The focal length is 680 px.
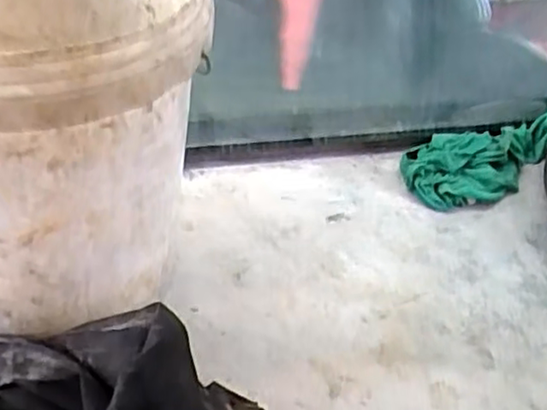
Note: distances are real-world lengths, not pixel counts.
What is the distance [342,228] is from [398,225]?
7.5 cm

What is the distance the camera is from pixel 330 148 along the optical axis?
977 mm

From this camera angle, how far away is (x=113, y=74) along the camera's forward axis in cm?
48.0

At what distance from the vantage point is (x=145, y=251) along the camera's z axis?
668 millimetres

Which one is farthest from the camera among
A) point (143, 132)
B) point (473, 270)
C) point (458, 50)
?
point (458, 50)

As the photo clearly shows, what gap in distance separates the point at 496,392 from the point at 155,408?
1.168ft

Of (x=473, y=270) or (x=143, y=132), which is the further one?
(x=473, y=270)

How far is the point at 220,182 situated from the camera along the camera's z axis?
92.5 centimetres

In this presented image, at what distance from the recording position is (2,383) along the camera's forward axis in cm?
58.9

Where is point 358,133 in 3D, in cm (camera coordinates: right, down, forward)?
(12.4, -10.4, 99.1)

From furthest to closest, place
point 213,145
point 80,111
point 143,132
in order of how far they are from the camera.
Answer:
point 213,145, point 143,132, point 80,111

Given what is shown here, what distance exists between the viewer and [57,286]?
0.608m

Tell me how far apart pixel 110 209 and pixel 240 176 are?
373 millimetres

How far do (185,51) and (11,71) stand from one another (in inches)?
5.44

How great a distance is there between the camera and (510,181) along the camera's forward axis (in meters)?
0.944

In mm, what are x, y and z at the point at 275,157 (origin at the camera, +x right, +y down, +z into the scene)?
(3, -67, 967)

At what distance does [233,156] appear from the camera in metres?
0.953

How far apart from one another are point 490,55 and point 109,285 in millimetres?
760

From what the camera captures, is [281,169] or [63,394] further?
[281,169]

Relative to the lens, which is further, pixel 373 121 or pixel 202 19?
pixel 373 121

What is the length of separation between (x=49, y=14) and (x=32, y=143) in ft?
0.953

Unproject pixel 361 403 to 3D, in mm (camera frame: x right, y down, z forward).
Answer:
(88, 199, 682)

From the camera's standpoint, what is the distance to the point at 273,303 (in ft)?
2.513
